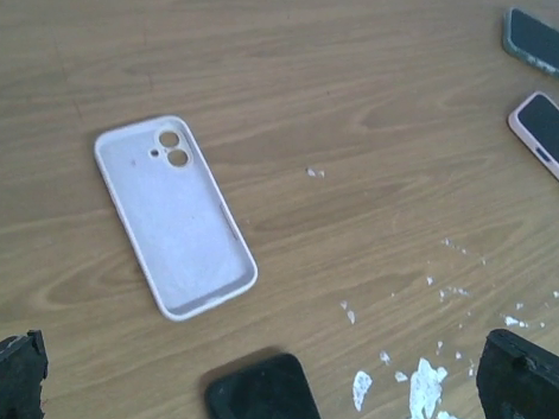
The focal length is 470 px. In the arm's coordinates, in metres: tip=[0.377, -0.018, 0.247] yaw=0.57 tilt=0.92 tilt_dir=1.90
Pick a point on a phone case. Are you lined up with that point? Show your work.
Phone case: pixel (192, 252)
Spot straight below the gripper: (154, 397)
Offset right in the image ≈ 0.020 m
Offset up in the image ≈ 0.099 m
Image right, in the arm's axes = (cos(yaw), sin(yaw)) = (cos(0.57), sin(0.57)) = (0.842, 0.540)
Image up, in the arm's axes = (-sin(yaw), cos(yaw)) = (-0.540, 0.842)
Move = offset right × image right + offset up × image up = 0.020 × (0.842, 0.540) + 0.099 × (-0.540, 0.842) = (-0.037, 0.094) m
Goal = tip + move = (0.377, -0.018) + (-0.037, 0.094) = (0.340, 0.076) m
Length of the move = √((-0.037)² + 0.094²) = 0.101 m
Lined up (within 0.02 m)? 0.101 ≥ 0.02, so no
